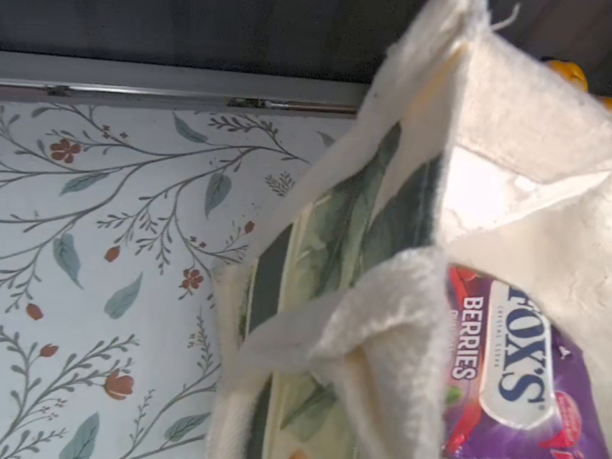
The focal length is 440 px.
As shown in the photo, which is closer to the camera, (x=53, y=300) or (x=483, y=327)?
(x=483, y=327)

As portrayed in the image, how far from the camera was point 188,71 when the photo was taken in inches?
15.05

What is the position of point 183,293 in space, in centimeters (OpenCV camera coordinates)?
(-7.8, 4.1, 31.1)

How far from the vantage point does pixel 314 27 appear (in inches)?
14.45

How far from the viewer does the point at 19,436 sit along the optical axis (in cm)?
26.8

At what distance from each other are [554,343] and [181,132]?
28.2cm

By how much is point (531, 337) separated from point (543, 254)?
0.037 meters

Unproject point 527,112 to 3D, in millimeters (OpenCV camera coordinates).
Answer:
(70, -35, 135)

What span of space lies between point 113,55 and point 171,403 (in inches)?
9.67

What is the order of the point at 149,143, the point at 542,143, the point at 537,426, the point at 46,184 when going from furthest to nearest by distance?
the point at 149,143, the point at 46,184, the point at 537,426, the point at 542,143

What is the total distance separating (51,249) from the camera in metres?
0.305

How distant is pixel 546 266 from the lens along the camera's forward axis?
192 millimetres

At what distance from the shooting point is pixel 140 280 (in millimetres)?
309

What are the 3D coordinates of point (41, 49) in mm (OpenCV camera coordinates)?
(-180, -115, 369)

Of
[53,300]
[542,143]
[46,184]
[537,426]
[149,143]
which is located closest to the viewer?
[542,143]

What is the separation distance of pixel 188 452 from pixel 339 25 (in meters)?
0.307

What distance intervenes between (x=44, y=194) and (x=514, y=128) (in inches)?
11.34

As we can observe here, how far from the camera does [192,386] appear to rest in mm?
292

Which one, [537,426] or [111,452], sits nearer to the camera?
[537,426]

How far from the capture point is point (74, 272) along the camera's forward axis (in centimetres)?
30.4

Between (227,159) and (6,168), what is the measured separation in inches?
5.14

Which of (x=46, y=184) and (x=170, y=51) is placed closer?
(x=46, y=184)

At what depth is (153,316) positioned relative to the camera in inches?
11.93
